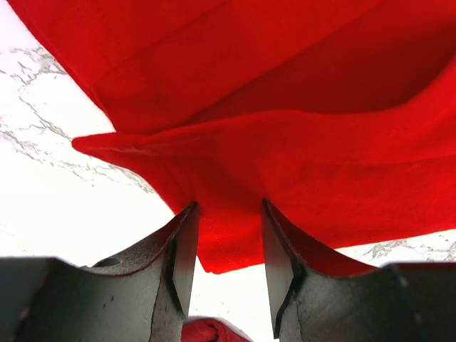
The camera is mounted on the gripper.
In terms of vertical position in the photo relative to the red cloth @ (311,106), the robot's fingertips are further down.
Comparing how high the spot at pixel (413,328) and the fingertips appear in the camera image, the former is lower.
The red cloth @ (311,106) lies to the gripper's right.
